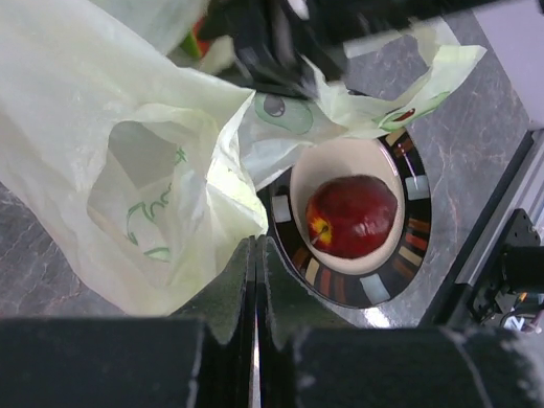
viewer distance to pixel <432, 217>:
517 millimeters
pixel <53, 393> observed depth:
31 millimeters
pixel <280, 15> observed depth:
181 millimeters
